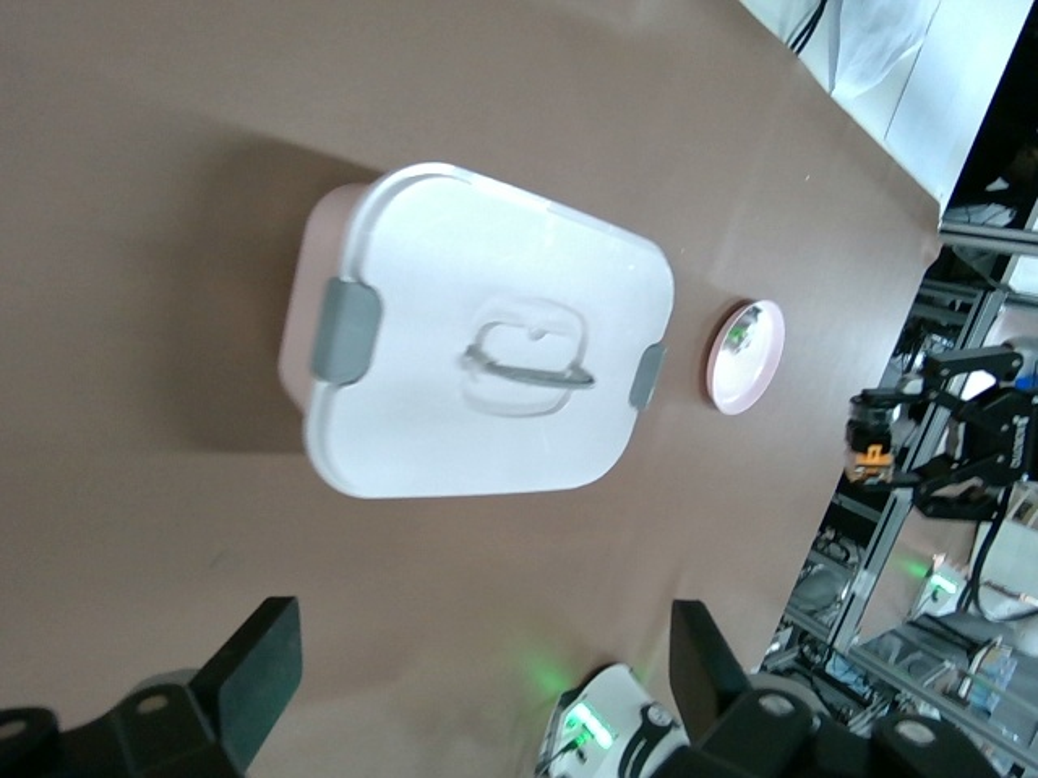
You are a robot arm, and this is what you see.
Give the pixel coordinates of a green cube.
Green cube not visible.

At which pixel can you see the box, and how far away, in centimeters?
<438, 292>, 42.7 centimetres

